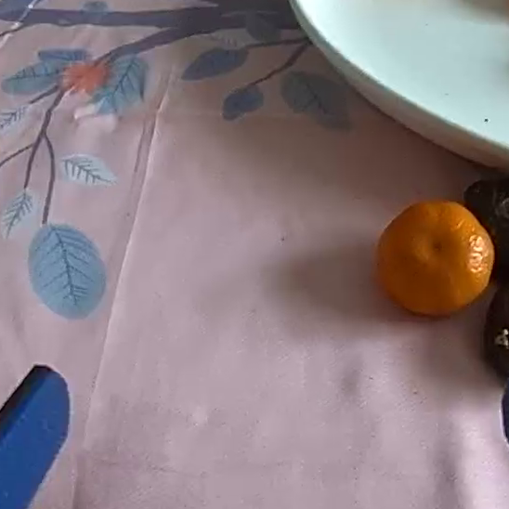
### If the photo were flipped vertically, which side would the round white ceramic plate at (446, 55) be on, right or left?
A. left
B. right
B

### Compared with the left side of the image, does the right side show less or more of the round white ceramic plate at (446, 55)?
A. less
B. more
B

